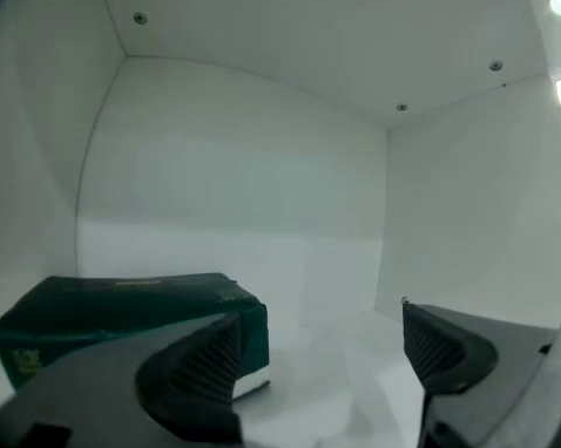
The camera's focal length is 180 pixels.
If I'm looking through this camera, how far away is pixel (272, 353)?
0.174 m.
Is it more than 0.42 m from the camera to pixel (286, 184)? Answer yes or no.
No.
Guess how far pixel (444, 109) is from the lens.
0.137 m.
